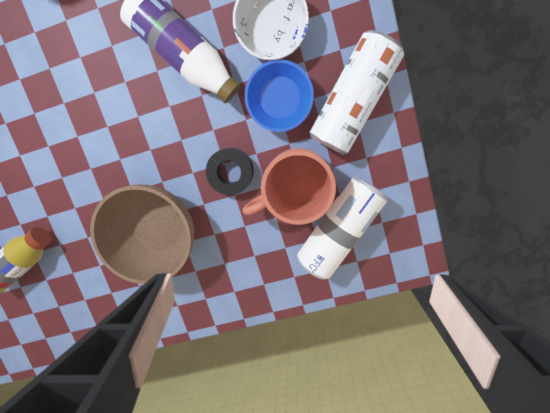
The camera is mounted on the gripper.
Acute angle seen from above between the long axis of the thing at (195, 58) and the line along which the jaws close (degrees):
41
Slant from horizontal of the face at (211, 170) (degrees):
1
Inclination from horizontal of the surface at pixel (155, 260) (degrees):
51
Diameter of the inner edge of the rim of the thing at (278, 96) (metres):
0.076
